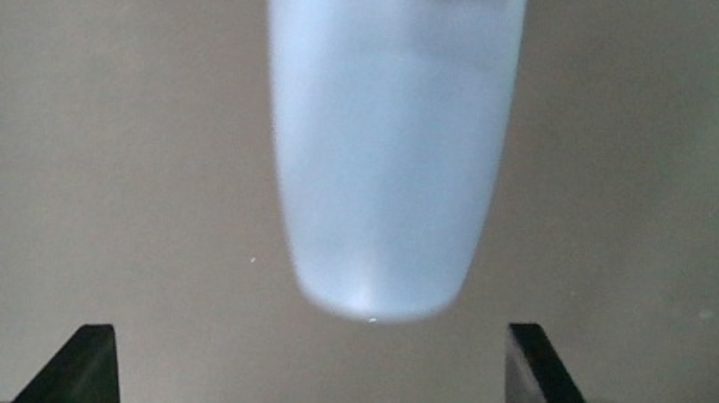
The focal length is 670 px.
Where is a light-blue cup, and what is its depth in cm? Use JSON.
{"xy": [393, 69], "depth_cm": 19.5}
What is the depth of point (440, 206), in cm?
22.5
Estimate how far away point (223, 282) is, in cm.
68.0
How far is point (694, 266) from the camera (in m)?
0.719
